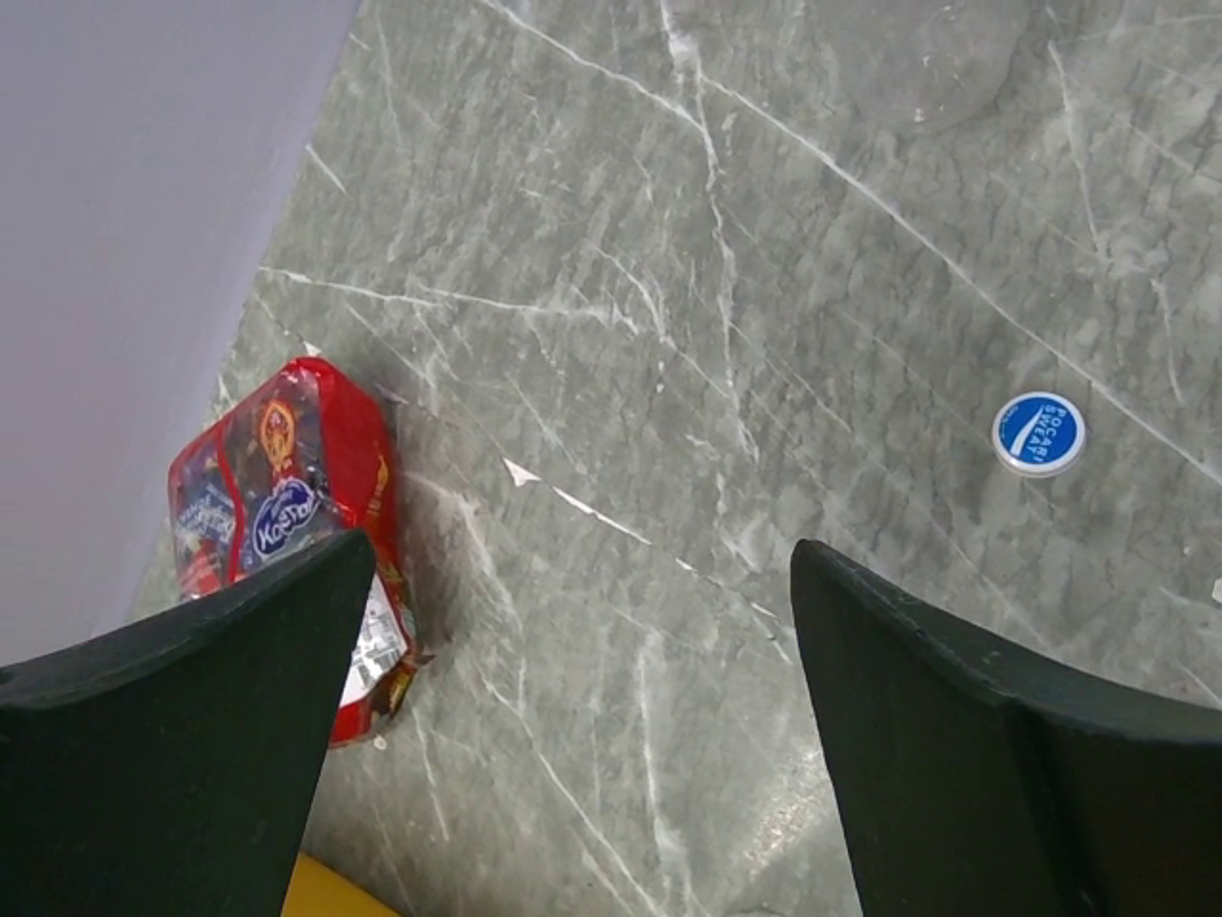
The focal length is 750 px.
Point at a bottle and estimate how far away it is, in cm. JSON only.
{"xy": [923, 62], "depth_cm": 31.4}
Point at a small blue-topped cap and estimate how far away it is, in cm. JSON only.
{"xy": [1037, 428], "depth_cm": 26.4}
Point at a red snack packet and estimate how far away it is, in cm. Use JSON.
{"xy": [294, 467], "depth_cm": 38.9}
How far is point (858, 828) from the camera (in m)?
0.108
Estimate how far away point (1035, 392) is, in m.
0.279
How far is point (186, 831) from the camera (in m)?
0.087
